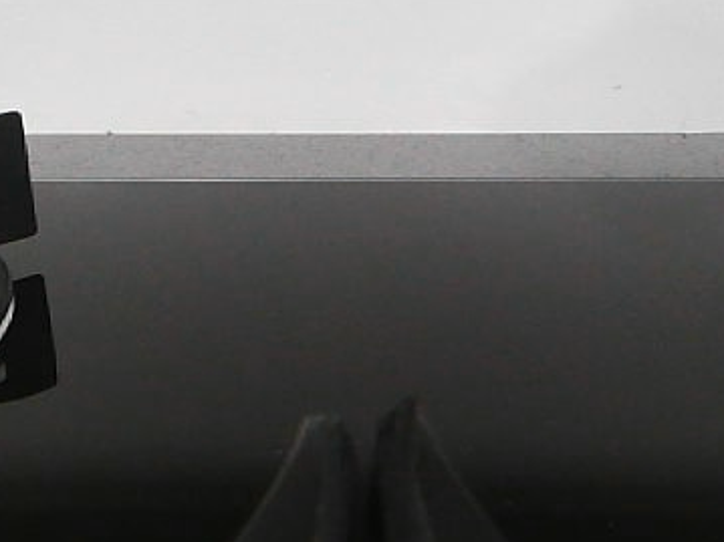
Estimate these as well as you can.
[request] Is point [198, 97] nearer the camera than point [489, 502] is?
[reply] no
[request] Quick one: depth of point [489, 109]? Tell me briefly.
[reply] Approximately 55.8 cm.
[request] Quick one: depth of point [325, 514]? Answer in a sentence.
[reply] I'd estimate 9.0 cm.
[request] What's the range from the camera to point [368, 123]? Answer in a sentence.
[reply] It's 56.5 cm away.
